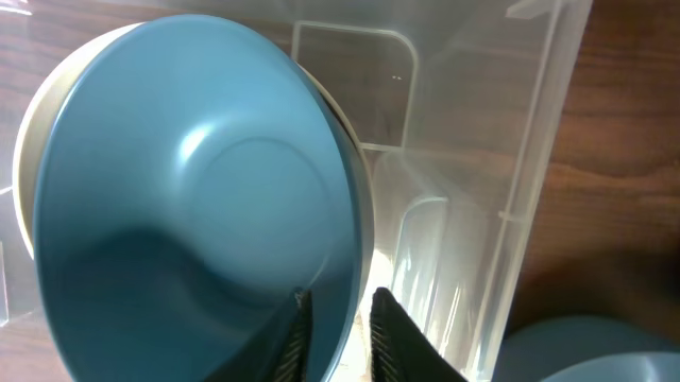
Input: hand lined up w/ the container located at (x=442, y=72) to within 34 mm? True or false?
Output: false
Input: Tell me the along-axis distance from the gripper's tips to the container located at (x=442, y=72).
Output: 148 mm
